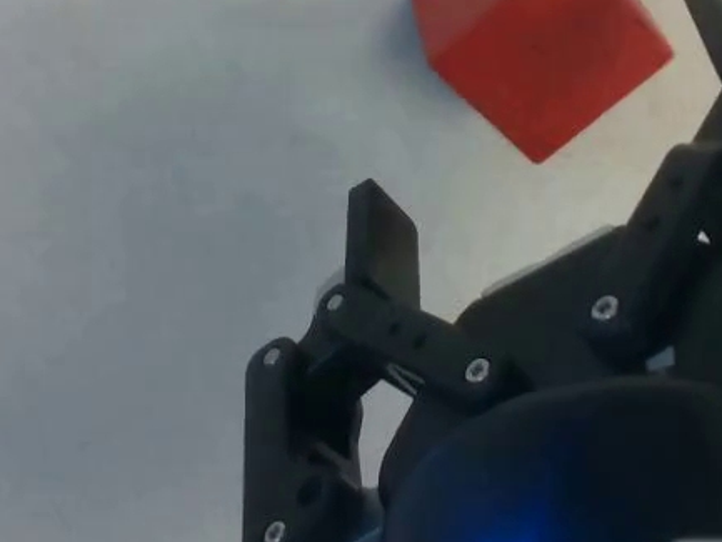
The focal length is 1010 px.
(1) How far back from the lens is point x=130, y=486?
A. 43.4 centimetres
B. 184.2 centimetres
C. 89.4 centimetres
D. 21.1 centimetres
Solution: A
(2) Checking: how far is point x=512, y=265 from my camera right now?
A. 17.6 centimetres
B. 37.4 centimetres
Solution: B
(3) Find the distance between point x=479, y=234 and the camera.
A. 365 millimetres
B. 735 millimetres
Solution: A
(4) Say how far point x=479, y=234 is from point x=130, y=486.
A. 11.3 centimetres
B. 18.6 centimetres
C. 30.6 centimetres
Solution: B
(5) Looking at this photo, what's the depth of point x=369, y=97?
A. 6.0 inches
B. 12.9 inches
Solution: B
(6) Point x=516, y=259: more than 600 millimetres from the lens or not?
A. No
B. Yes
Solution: A
